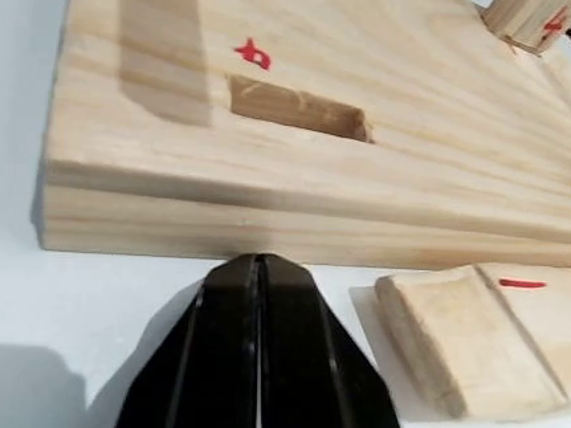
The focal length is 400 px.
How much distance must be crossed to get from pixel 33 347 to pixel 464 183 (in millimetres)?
112

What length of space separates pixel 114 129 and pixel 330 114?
0.061m

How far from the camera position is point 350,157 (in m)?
0.101

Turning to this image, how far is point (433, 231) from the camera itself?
11.2 cm

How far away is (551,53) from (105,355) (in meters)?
0.267

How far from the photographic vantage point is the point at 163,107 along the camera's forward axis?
0.083 meters

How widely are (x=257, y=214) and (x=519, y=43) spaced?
19.1cm

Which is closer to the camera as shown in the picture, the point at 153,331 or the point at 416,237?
the point at 153,331

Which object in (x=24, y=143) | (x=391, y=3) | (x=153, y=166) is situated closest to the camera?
(x=153, y=166)

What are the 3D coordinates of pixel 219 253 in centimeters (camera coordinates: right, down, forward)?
(-1.7, 1.0, 10.0)

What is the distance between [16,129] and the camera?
0.322 ft

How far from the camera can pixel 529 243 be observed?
13.0 centimetres

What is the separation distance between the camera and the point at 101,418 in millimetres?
73

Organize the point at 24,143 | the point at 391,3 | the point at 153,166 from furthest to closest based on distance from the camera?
the point at 391,3 > the point at 24,143 > the point at 153,166

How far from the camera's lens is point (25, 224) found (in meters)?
0.086

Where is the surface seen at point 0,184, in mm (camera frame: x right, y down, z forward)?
(-65, -7, 88)

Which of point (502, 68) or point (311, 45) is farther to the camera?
point (502, 68)

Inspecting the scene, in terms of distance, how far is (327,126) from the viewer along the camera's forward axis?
117 millimetres

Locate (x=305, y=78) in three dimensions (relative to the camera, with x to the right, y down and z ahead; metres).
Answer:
(0.005, -0.036, 0.112)

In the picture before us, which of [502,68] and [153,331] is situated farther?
[502,68]

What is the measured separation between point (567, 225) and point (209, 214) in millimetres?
112

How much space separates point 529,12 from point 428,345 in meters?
0.182

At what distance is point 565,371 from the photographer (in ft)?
0.344
